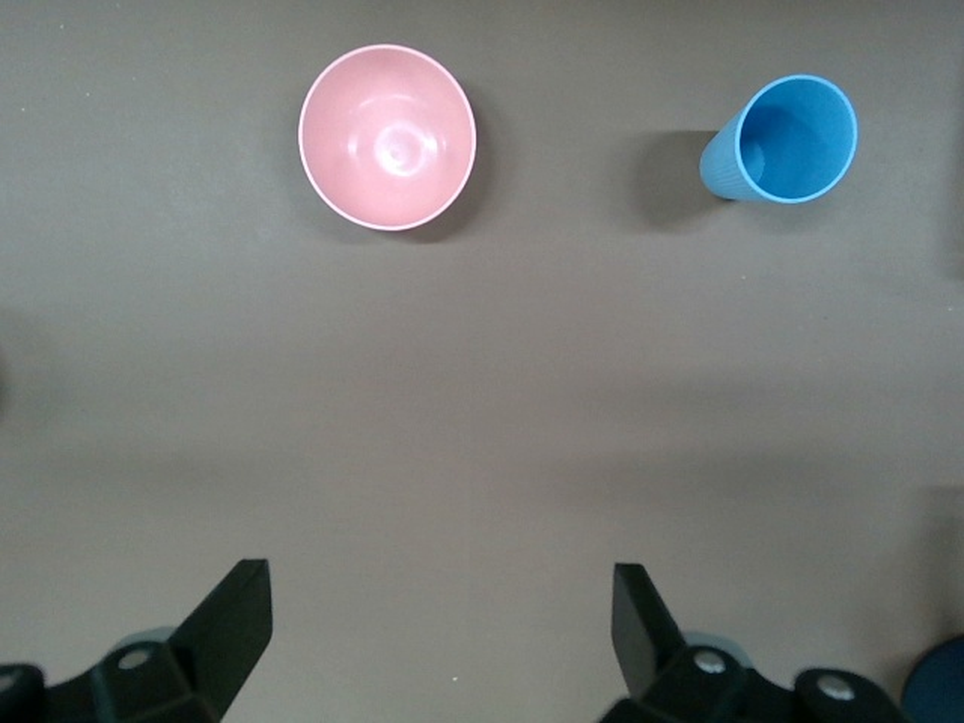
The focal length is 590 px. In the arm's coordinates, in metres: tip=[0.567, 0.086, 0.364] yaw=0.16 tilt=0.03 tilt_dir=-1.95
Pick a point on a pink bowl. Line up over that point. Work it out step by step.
Pink bowl: pixel (387, 136)
Spot straight below the gripper: (476, 372)
Offset right in the picture: about -0.070 m
Offset up in the picture: about 0.202 m
Picture right, in the arm's axes = (cos(yaw), sin(yaw)) = (cos(0.16), sin(0.16)) = (0.987, 0.159)
Picture up, in the arm's axes = (-sin(yaw), cos(yaw)) = (-0.159, 0.987)
Move = offset right * picture right + offset up * picture up = -0.070 * (0.987, 0.159) + 0.202 * (-0.159, 0.987) = (-0.101, 0.188) m
Goal = tip + move = (0.567, 0.086) + (-0.101, 0.188) = (0.466, 0.274) m
Distance to move = sqrt((-0.101)^2 + 0.188^2) = 0.213 m
Lined up before the move (within 0.02 m)? 0.213 >= 0.02, so no
